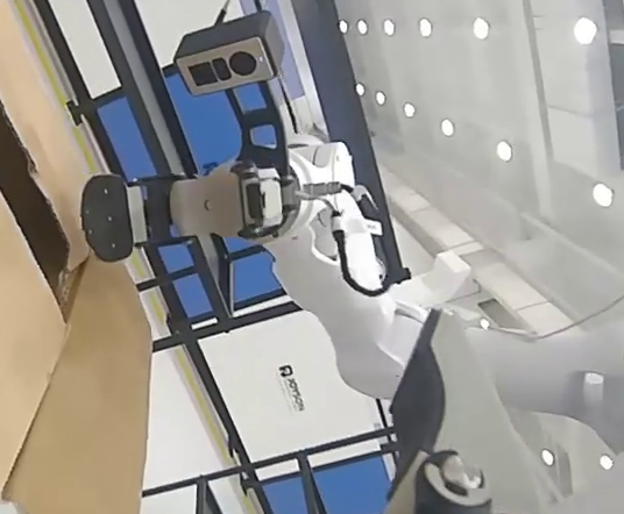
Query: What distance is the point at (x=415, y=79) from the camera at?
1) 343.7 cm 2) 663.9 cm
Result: 2)
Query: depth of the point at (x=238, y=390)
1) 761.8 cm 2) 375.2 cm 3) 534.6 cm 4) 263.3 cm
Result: 2)
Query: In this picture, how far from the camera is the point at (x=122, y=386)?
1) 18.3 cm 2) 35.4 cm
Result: 2)
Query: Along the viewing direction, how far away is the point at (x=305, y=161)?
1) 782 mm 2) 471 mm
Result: 2)
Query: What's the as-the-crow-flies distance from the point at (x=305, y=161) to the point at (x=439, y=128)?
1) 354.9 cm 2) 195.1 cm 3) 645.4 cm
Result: 3)
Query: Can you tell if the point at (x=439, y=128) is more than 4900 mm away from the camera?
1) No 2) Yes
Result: 2)
